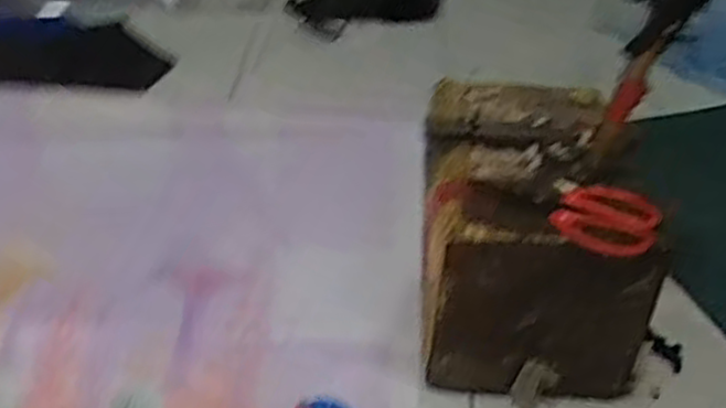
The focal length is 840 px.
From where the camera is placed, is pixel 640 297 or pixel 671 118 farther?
pixel 671 118

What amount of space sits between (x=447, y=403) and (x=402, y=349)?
8.2 centimetres

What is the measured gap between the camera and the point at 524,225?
903 mm

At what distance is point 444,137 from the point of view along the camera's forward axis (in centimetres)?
105.2

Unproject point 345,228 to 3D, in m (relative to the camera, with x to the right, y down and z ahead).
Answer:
(-0.022, 0.032, 1.100)

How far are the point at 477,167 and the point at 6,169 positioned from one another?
1.885 feet

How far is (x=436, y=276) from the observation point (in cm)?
92.8

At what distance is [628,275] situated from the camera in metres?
0.898

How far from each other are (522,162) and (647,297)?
21.3cm

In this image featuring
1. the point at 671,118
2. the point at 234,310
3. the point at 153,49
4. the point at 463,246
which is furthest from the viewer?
the point at 153,49

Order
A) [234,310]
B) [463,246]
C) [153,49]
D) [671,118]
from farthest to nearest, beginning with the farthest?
[153,49] → [671,118] → [234,310] → [463,246]

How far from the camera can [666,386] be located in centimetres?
104.8

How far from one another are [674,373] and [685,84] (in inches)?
30.83

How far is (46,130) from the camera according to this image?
1017 mm

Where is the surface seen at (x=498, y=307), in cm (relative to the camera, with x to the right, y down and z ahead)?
(14.9, 11.4, 93.7)

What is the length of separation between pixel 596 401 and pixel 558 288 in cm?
19.8

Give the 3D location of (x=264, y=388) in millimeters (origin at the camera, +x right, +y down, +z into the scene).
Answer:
(-114, 214, 975)

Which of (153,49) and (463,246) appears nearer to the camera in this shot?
(463,246)

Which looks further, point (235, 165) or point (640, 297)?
point (235, 165)

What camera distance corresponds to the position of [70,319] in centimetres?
99.0

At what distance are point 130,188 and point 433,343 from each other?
421mm

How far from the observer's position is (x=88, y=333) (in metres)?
0.993

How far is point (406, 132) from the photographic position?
1045mm
